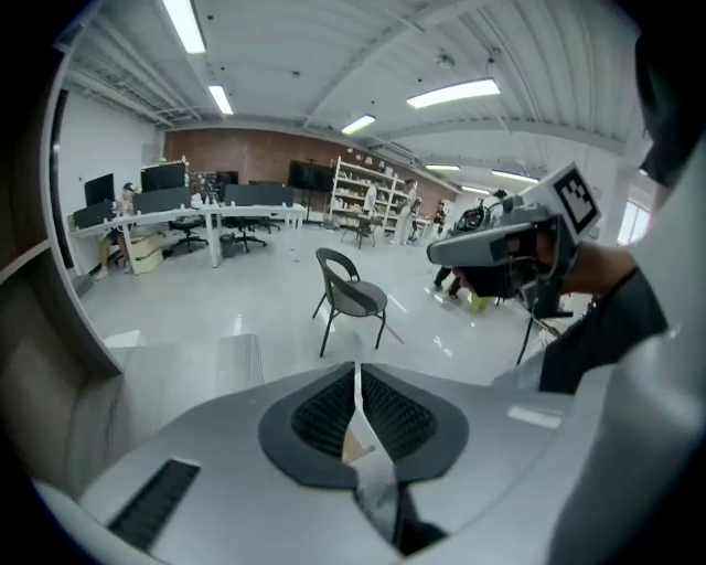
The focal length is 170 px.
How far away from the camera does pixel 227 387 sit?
0.729 feet

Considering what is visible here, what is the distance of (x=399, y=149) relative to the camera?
3.897m

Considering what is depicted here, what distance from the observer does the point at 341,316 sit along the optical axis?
1.530m

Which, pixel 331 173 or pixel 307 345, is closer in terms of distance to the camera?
pixel 307 345

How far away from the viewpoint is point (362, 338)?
133.8cm

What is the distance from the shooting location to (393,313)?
5.548 feet

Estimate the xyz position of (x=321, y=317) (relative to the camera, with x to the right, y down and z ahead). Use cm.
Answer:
(-31.9, 31.1, 146.5)

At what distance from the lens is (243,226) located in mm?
2177

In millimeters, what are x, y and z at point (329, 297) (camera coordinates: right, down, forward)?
(-167, 89, 992)

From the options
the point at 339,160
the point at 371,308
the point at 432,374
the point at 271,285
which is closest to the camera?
the point at 371,308

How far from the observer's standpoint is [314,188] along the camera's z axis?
3961mm

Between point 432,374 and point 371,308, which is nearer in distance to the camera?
point 371,308

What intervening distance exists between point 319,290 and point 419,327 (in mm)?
1124

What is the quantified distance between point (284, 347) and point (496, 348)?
82.40 inches

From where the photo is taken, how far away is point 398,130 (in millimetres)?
3113

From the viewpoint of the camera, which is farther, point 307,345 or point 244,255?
point 244,255

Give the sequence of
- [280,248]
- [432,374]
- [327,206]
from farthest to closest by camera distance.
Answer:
1. [327,206]
2. [280,248]
3. [432,374]

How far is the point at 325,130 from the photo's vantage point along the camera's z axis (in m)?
3.375

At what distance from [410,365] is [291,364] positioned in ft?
2.834

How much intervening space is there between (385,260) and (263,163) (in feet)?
12.788

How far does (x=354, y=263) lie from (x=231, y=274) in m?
1.758

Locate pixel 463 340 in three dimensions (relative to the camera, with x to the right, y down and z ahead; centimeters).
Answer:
(108.9, 59.1, 149.2)

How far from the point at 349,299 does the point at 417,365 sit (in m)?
0.742
